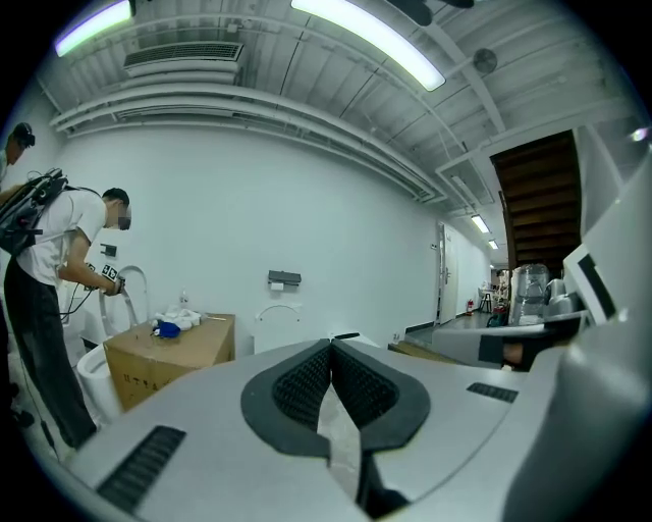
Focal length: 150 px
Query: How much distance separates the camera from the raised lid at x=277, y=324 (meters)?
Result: 1.058m
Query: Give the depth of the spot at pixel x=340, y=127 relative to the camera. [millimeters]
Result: 1227mm
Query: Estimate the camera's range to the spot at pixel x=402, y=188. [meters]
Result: 2.196m
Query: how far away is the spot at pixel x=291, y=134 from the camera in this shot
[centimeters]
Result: 139.8cm
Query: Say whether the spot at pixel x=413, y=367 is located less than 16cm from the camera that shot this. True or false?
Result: true
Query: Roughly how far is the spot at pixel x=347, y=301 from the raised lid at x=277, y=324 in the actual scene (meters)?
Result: 0.842m
